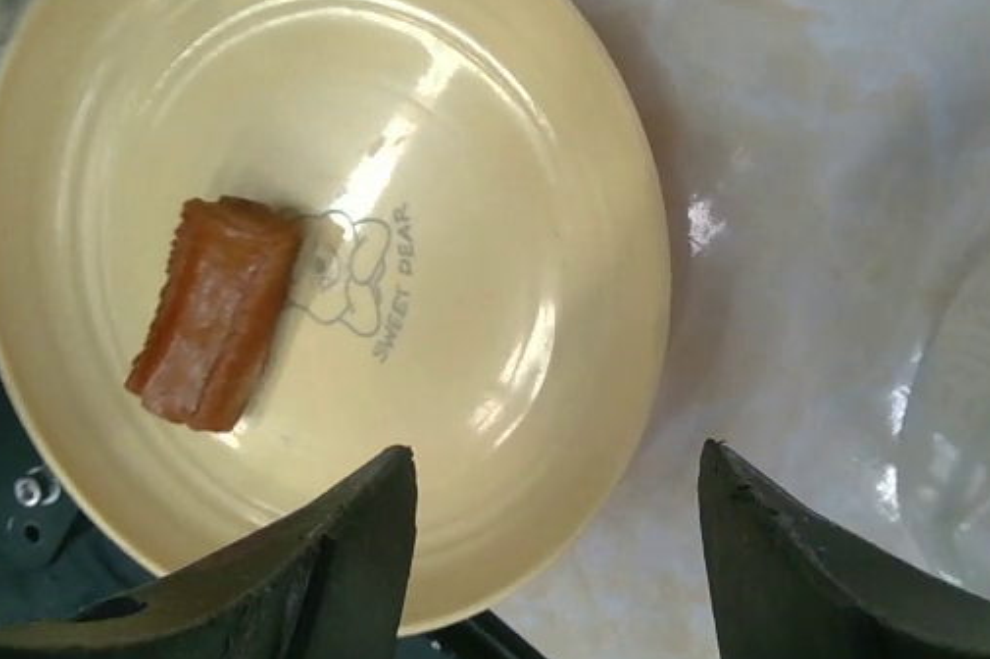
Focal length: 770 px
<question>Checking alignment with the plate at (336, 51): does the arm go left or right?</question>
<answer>Left</answer>
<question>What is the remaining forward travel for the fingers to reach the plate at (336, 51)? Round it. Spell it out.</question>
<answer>Eleven centimetres</answer>
